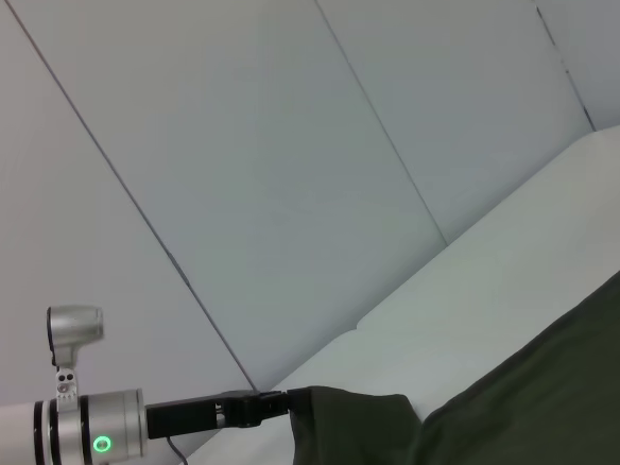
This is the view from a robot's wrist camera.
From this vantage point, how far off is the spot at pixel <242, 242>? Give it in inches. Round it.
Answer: 35 inches
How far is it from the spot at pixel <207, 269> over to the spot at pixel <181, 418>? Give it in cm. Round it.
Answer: 33 centimetres
